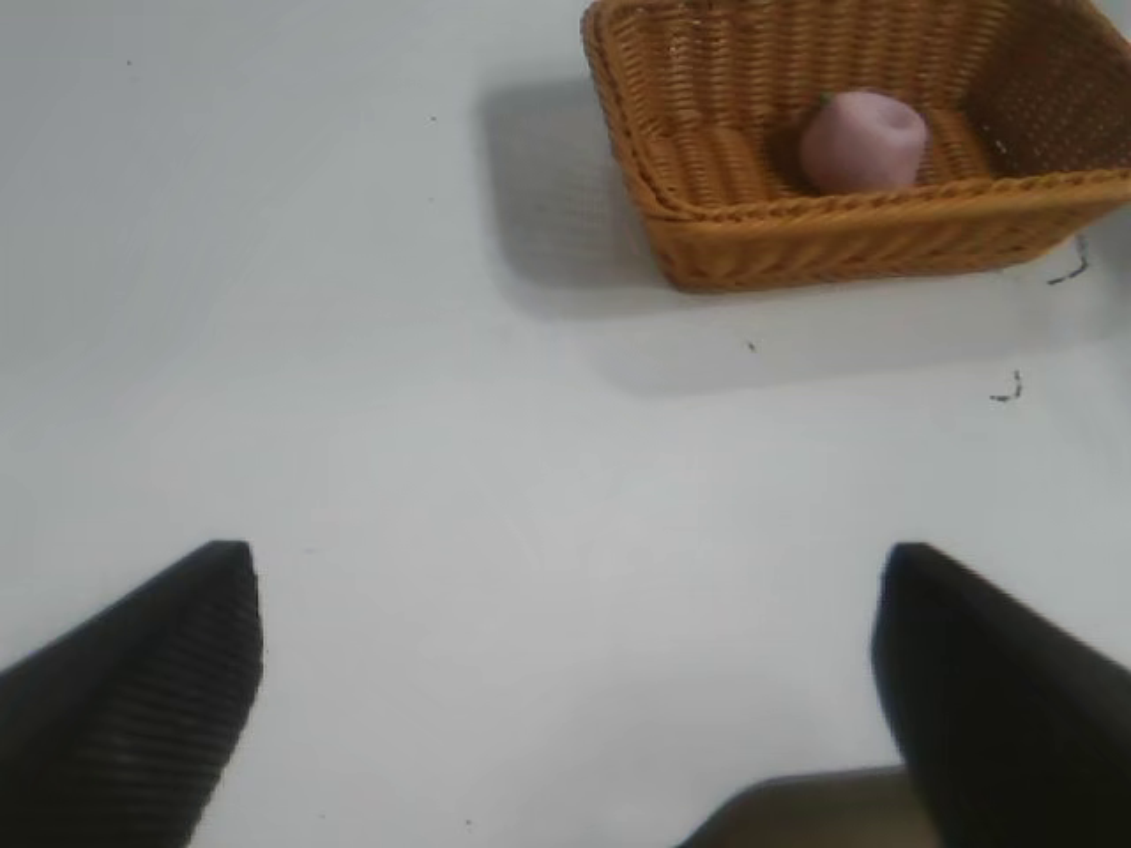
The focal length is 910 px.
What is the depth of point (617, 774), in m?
0.31
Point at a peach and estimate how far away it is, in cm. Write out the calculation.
Location: (859, 142)
Edge pixels: (799, 142), (928, 142)
Size in the image = 928 − 799 = 129 px
Real size ≈ 6.3 cm
Distance = focal length × real size / size in the image = 910 × 6.3 / 129 = 44.4 cm
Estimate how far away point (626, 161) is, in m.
0.39
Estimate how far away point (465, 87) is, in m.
0.53
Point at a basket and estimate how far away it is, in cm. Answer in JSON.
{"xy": [796, 228], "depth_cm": 37.1}
